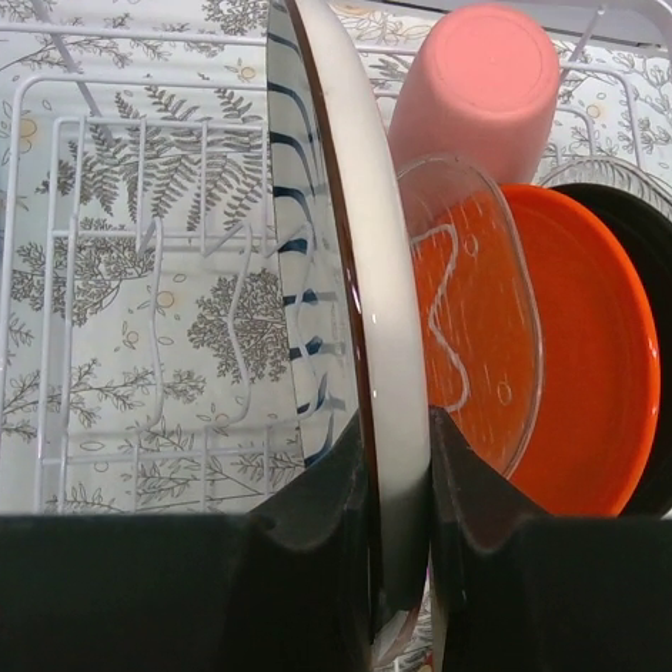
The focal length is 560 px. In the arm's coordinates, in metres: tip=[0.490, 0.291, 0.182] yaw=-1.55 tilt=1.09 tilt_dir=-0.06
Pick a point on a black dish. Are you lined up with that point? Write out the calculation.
Black dish: at (668, 264)
Going straight down, the gripper lands at: (404, 420)
Gap right in the image ~ 0.091 m
Gap up in the image ~ 0.054 m
Image right, in the arm's axes = (cos(yaw), sin(yaw)) = (cos(-1.55), sin(-1.55)) = (0.021, -1.000)
Image up, in the arm's axes = (-sin(yaw), cos(yaw)) = (1.000, 0.021)
Move = gap right * image right + gap up * image up = 0.091 * (0.021, -1.000) + 0.054 * (1.000, 0.021) = (0.056, -0.090) m
Target = tip + move = (0.490, 0.291) + (0.056, -0.090) = (0.546, 0.201) m
Distance to move = sqrt(0.056**2 + (-0.090)**2) = 0.106 m
Lined up (within 0.02 m)? 0.106 >= 0.02, so no
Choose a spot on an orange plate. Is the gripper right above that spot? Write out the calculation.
Orange plate: at (585, 457)
Going straight down, the gripper lands at: (404, 420)
Gap right in the image ~ 0.065 m
Gap up in the image ~ -0.009 m
Image right, in the arm's axes = (cos(yaw), sin(yaw)) = (cos(-1.55), sin(-1.55)) = (0.021, -1.000)
Image up, in the arm's axes = (-sin(yaw), cos(yaw)) = (1.000, 0.021)
Move = gap right * image right + gap up * image up = 0.065 * (0.021, -1.000) + (-0.009) * (1.000, 0.021) = (-0.008, -0.065) m
Target = tip + move = (0.490, 0.291) + (-0.008, -0.065) = (0.482, 0.226) m
Distance to move = sqrt((-0.008)**2 + (-0.065)**2) = 0.065 m
Lined up (within 0.02 m)? 0.065 >= 0.02, so no
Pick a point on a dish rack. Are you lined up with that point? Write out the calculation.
Dish rack: at (220, 250)
Going straight down, the gripper lands at: (404, 420)
Gap right in the image ~ -0.081 m
Gap up in the image ~ 0.104 m
Image right, in the arm's axes = (cos(yaw), sin(yaw)) = (cos(-1.55), sin(-1.55)) = (0.021, -1.000)
Image up, in the arm's axes = (-sin(yaw), cos(yaw)) = (1.000, 0.021)
Move = gap right * image right + gap up * image up = -0.081 * (0.021, -1.000) + 0.104 * (1.000, 0.021) = (0.102, 0.083) m
Target = tip + move = (0.490, 0.291) + (0.102, 0.083) = (0.592, 0.374) m
Distance to move = sqrt(0.102**2 + 0.083**2) = 0.132 m
Lined up (within 0.02 m)? 0.132 >= 0.02, so no
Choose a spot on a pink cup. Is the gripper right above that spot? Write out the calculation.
Pink cup: at (481, 89)
Going straight down, the gripper lands at: (404, 420)
Gap right in the image ~ 0.031 m
Gap up in the image ~ 0.122 m
Image right, in the arm's axes = (cos(yaw), sin(yaw)) = (cos(-1.55), sin(-1.55)) = (0.021, -1.000)
Image up, in the arm's axes = (-sin(yaw), cos(yaw)) = (1.000, 0.021)
Move = gap right * image right + gap up * image up = 0.031 * (0.021, -1.000) + 0.122 * (1.000, 0.021) = (0.123, -0.028) m
Target = tip + move = (0.490, 0.291) + (0.123, -0.028) = (0.613, 0.263) m
Distance to move = sqrt(0.123**2 + (-0.028)**2) = 0.126 m
Lined up (within 0.02 m)? 0.126 >= 0.02, so no
